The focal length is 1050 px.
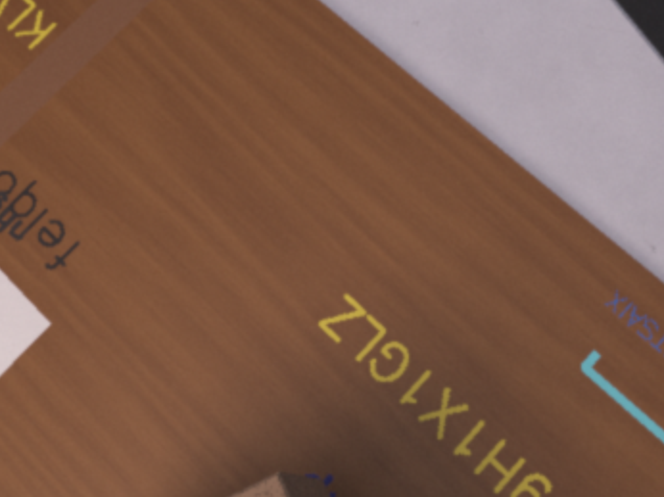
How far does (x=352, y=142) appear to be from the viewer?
36.6cm

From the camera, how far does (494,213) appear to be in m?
0.353

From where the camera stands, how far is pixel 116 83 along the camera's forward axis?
38.5cm

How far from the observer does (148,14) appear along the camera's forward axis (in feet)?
1.278

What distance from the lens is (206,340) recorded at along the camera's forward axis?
0.357 metres
